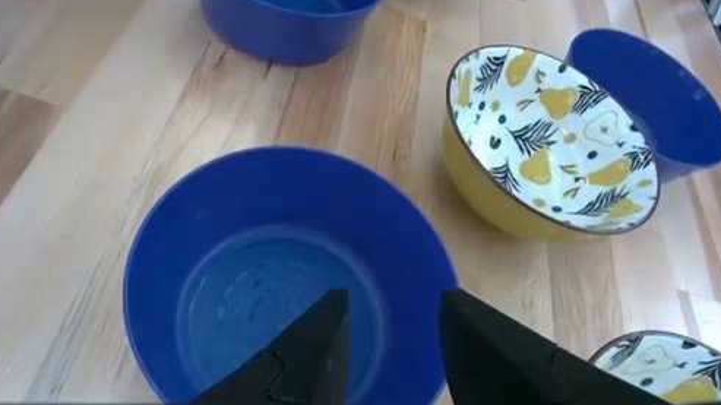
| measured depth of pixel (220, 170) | 0.19 m |
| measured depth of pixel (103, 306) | 0.19 m |
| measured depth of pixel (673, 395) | 0.20 m |
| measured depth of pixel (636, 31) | 0.47 m |
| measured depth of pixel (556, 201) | 0.28 m |
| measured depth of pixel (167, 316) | 0.18 m |
